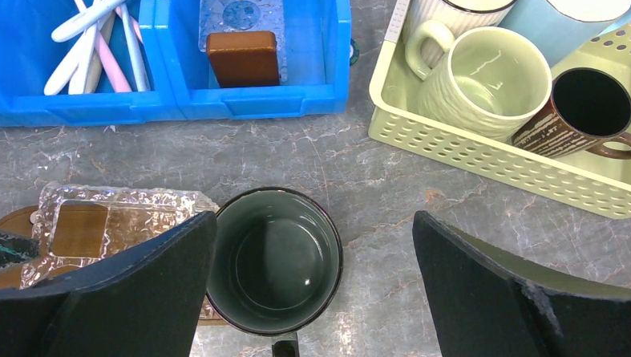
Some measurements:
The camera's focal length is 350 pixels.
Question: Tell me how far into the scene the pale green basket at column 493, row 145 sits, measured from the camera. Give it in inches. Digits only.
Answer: 10.8

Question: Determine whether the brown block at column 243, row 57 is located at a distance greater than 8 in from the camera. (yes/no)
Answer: Yes.

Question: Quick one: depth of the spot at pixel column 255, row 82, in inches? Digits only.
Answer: 13.3

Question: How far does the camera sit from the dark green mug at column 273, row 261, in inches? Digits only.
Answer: 11.7

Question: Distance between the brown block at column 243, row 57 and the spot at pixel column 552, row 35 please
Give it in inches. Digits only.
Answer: 10.6

